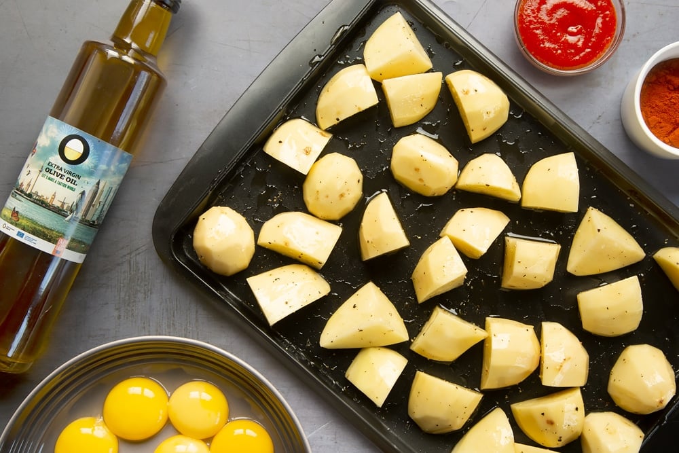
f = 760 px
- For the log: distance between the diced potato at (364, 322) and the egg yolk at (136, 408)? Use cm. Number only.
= 13.0
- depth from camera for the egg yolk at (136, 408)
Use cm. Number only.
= 40.4
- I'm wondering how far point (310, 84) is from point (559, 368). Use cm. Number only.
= 20.8
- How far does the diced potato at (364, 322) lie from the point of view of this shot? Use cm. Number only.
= 41.2
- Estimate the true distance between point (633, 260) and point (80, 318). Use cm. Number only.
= 31.4
